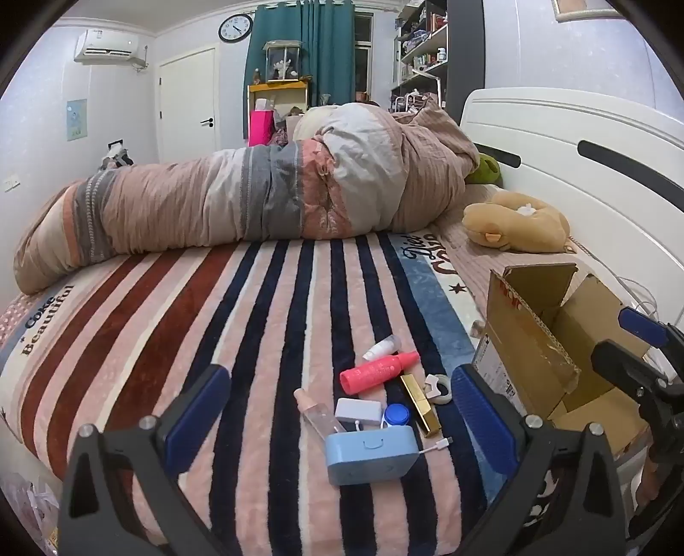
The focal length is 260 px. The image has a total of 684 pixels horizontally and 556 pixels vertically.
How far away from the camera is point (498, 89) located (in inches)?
30.87

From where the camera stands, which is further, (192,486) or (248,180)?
(248,180)

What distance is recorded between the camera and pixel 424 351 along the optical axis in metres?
0.377

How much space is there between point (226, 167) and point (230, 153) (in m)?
0.074

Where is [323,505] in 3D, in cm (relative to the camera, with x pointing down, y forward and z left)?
(21.5, 19.5, 1.8)

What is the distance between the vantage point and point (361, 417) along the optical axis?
0.909 ft

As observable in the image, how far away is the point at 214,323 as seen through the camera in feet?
1.337

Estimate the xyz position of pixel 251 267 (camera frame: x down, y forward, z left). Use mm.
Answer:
(-48, 564, 201)

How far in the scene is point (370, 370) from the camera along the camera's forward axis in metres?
0.316

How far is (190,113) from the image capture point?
223.6 centimetres

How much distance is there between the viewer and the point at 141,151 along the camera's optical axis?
2081mm

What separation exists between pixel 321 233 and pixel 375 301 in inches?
10.78

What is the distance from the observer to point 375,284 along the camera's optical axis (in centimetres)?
52.4

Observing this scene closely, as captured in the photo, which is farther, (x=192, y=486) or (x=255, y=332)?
(x=255, y=332)

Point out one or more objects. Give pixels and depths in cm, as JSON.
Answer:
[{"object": "fuzzy striped bed blanket", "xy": [265, 308], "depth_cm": 45.0}, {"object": "glossy coral plastic bottle", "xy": [376, 371], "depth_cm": 31.7}]

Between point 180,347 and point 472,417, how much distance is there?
41.0 centimetres

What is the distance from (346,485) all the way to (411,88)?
267.3cm

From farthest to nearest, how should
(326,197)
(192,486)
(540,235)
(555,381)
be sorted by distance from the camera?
(326,197)
(540,235)
(192,486)
(555,381)
